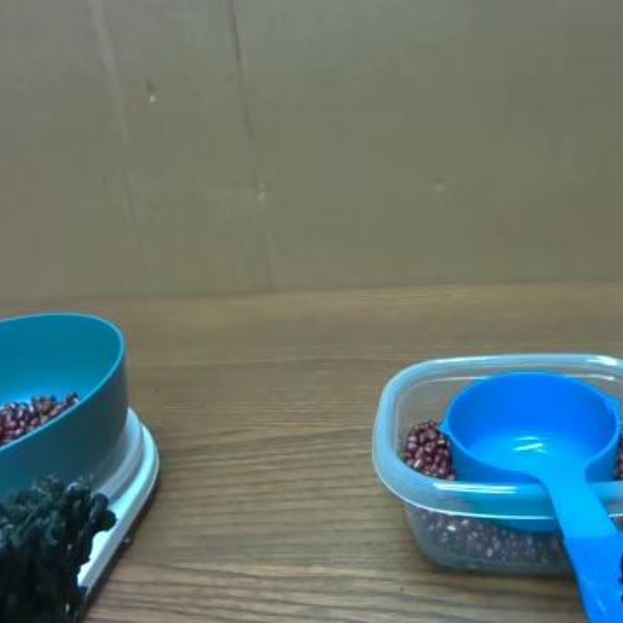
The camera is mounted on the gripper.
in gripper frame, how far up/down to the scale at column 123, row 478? down by 6.2 in
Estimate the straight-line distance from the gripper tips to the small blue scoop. 10.1 in
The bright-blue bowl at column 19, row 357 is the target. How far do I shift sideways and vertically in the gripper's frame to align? left by 9.6 in, then down by 4.7 in
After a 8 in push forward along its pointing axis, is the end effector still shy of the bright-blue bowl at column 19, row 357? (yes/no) yes
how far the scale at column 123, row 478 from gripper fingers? 11.2 in
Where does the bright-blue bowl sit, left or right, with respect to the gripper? left
